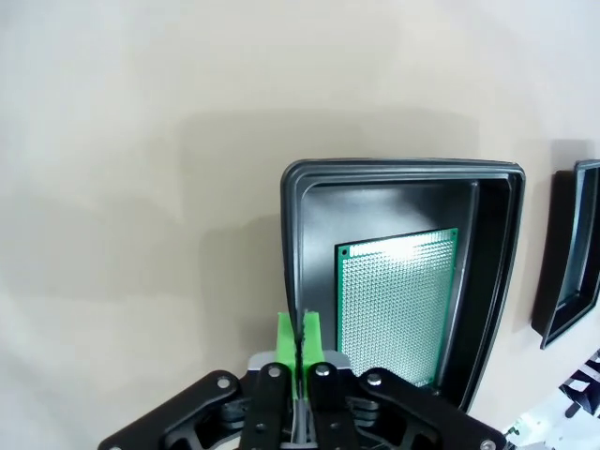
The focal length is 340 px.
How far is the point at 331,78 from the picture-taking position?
0.166 meters

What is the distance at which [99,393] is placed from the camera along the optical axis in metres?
0.172

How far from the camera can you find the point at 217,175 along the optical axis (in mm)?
163

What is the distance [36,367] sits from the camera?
15.4cm

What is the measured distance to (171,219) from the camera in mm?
161

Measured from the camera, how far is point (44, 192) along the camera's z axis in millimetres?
136

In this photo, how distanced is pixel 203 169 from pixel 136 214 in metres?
0.041

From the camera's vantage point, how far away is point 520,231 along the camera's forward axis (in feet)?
0.807

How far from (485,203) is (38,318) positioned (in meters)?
0.264

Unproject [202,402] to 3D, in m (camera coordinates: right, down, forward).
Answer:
(-0.029, 0.051, 0.088)

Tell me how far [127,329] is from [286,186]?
0.129 metres

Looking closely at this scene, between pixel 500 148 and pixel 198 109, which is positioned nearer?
pixel 198 109

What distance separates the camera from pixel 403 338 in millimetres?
182

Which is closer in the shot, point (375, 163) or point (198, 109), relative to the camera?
point (375, 163)

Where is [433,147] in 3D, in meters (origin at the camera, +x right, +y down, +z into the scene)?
(0.084, -0.051, 0.196)

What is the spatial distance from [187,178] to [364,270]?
97 mm

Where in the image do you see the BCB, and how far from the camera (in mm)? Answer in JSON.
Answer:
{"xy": [397, 299], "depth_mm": 172}

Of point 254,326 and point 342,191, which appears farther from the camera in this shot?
point 254,326
